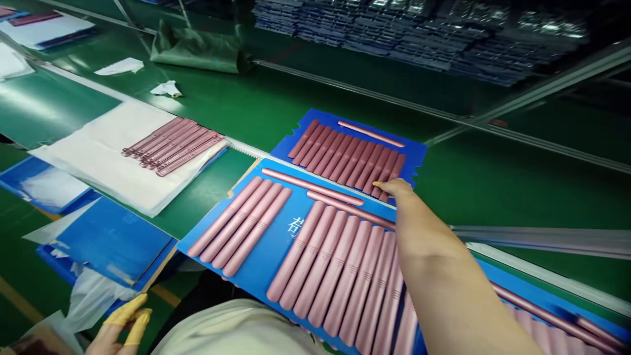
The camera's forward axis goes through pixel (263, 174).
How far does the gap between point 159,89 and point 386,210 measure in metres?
1.020

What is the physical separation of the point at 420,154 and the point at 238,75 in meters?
0.901

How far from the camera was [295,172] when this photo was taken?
429 millimetres

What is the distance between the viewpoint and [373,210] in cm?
37.1

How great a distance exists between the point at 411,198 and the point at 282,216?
0.280 meters

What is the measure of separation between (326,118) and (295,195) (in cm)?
46.4

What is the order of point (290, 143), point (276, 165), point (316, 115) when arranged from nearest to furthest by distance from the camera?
1. point (276, 165)
2. point (290, 143)
3. point (316, 115)

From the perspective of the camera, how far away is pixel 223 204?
39.3cm

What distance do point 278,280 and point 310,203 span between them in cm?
21.9

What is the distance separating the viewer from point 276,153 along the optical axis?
21.78 inches

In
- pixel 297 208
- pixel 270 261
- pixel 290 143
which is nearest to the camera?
pixel 270 261

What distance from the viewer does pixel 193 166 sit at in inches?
20.02

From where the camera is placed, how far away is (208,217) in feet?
1.219

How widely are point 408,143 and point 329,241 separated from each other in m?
0.590

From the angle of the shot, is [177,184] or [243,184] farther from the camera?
[177,184]

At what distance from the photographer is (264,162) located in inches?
18.01

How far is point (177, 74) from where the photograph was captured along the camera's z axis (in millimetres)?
745

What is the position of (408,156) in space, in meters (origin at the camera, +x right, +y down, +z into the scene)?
(0.531, -0.086, 0.571)

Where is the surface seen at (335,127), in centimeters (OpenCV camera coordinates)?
(28.4, -24.5, 61.4)

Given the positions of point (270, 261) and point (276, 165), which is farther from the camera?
point (276, 165)

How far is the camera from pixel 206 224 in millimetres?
354

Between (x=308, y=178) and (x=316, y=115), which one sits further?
(x=316, y=115)

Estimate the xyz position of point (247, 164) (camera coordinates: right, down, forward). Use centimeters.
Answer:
(-5.7, -4.6, 54.6)
